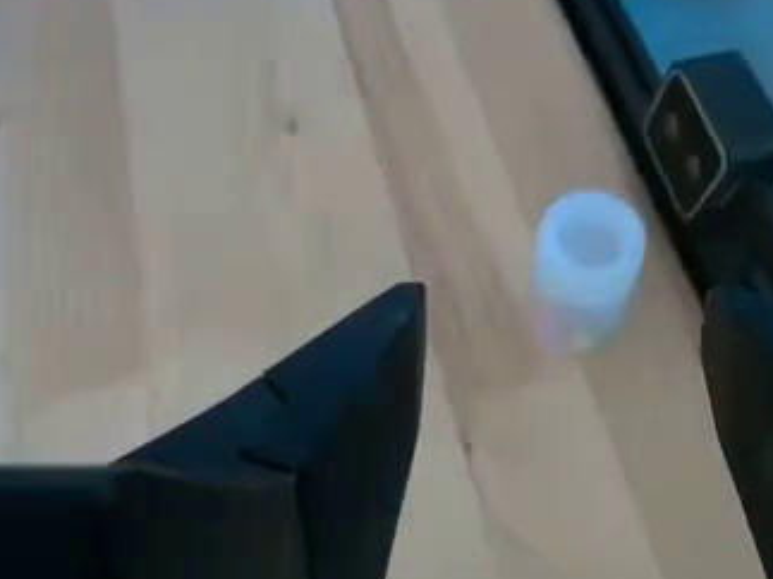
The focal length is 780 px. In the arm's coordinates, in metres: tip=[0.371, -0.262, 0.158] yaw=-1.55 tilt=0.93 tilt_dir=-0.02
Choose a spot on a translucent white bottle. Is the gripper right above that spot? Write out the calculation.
Translucent white bottle: at (589, 242)
Going straight down, the gripper lands at: (508, 528)
Offset right in the image ≈ 0.021 m
Offset up in the image ≈ 0.069 m
Image right, in the arm's axes = (cos(yaw), sin(yaw)) = (cos(-1.55), sin(-1.55)) = (0.021, -1.000)
Image up, in the arm's axes = (-sin(yaw), cos(yaw)) = (1.000, 0.021)
Move = offset right × image right + offset up × image up = 0.021 × (0.021, -1.000) + 0.069 × (1.000, 0.021) = (0.069, -0.020) m
Goal = tip + move = (0.371, -0.262) + (0.069, -0.020) = (0.440, -0.282) m
Length of the move = √(0.069² + (-0.020)²) = 0.072 m
Lined up (within 0.02 m)? 0.072 ≥ 0.02, so no
